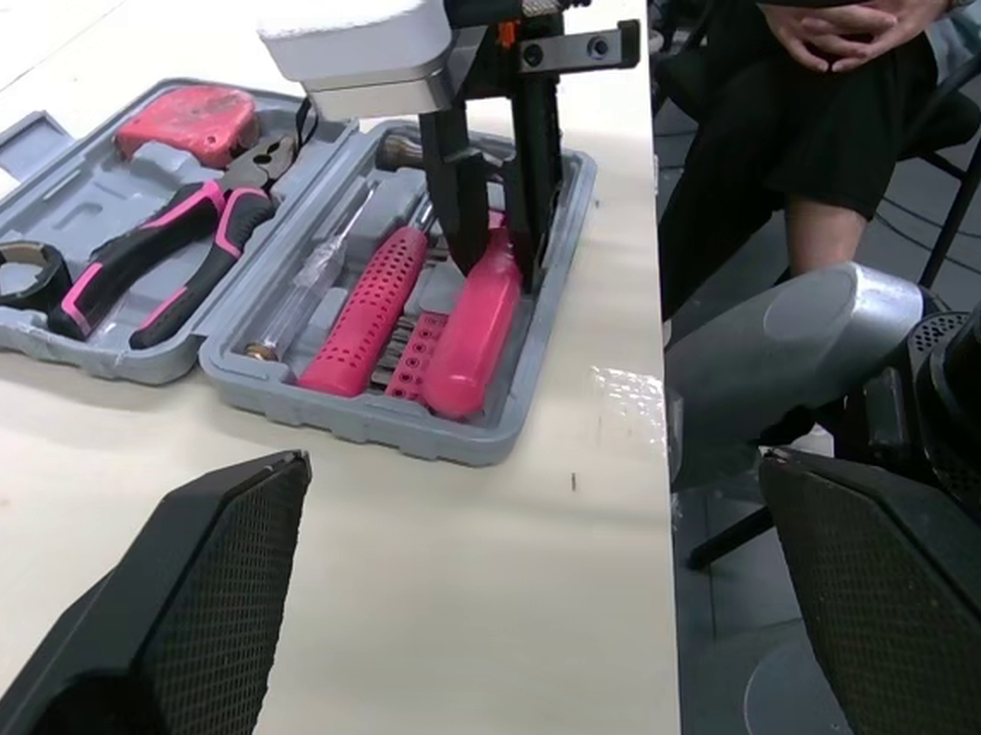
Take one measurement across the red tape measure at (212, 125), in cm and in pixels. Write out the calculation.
Physical size ≈ 6.5 cm
Edges: (131, 116), (257, 131)
Size in the image = √((257 - 131)² + (131 - 116)²) = 127 px
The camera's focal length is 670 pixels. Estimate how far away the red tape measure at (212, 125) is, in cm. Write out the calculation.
Distance = focal length · physical size / size in the image = 670 · 6.5 / 127 = 34.3 cm
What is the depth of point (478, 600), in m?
0.20
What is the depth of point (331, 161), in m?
0.34
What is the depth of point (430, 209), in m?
0.32
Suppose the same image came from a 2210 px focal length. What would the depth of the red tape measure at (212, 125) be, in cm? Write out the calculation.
Distance = focal length · physical size / size in the image = 2210 · 6.5 / 127 = 113.1 cm
